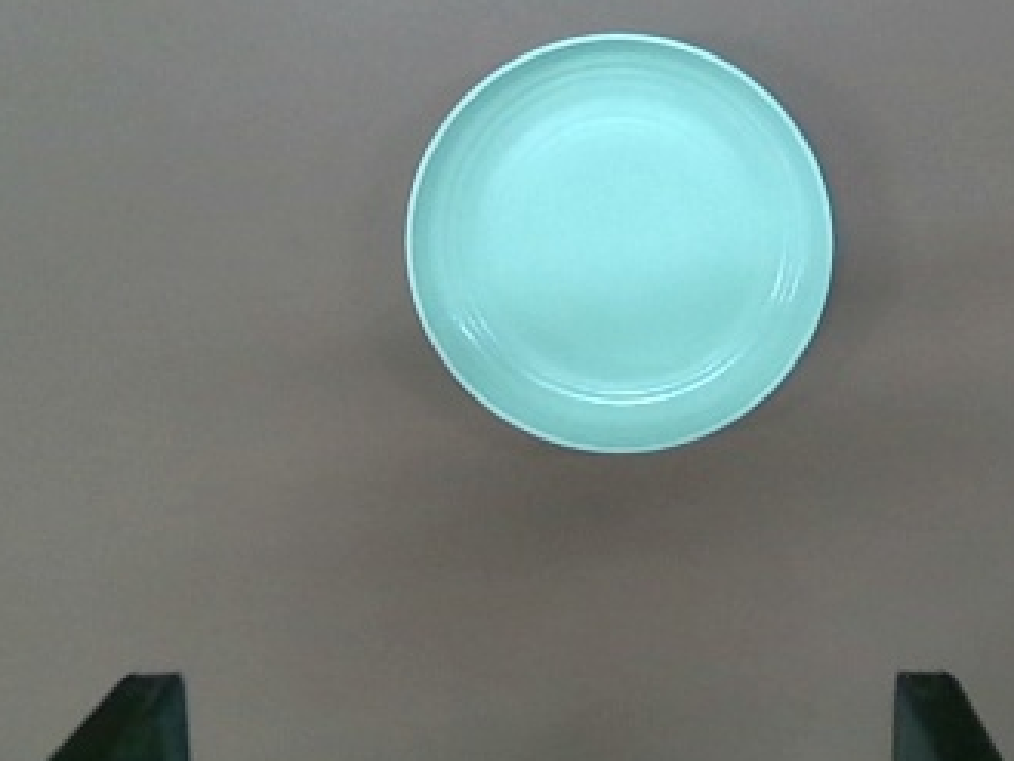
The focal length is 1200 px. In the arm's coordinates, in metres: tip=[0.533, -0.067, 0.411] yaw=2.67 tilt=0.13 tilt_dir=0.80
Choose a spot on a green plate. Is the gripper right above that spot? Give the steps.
Green plate: at (621, 241)
Where the gripper would land: (630, 199)
Error right in the picture ≈ -0.005 m
Error up in the picture ≈ -0.021 m
Picture right, in the arm's axes = (cos(yaw), sin(yaw)) = (cos(2.67), sin(2.67)) = (-0.891, 0.454)
Picture up, in the arm's axes = (-sin(yaw), cos(yaw)) = (-0.454, -0.891)
Move = error right × picture right + error up × picture up = -0.005 × (-0.891, 0.454) + (-0.021) × (-0.454, -0.891) = (0.014, 0.016) m
Target = tip + move = (0.533, -0.067) + (0.014, 0.016) = (0.547, -0.051) m
Distance to move = √(0.014² + 0.016²) = 0.021 m
Lined up (within 0.02 m)? 0.021 ≥ 0.02, so no
